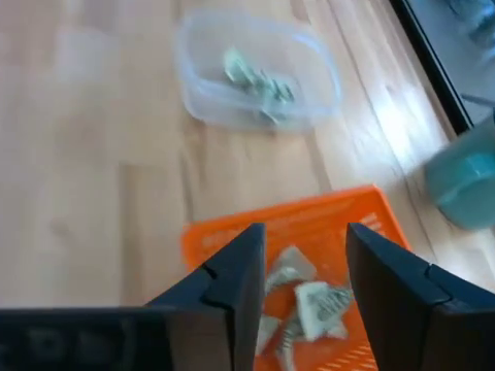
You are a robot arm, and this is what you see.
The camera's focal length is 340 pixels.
1. A person stands in front of the camera, facing it. Which of their hands, left or right, is farther from the handle?
Right.
2. Does the right half of the photo contain less or more of the handle than the left half?
More.
